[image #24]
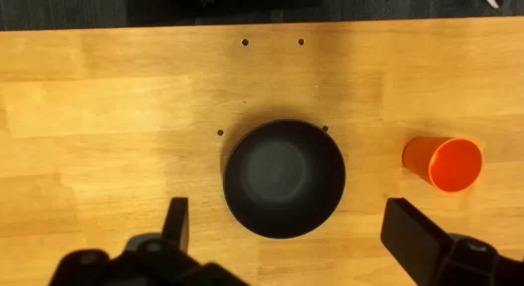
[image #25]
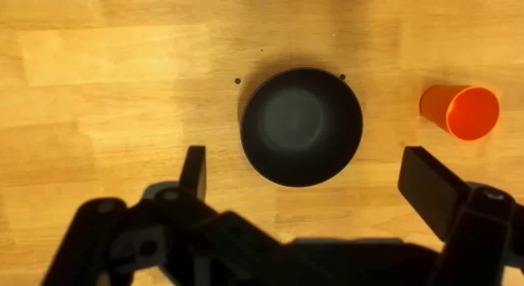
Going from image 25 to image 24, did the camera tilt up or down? up
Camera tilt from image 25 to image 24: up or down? up
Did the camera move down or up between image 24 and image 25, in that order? down
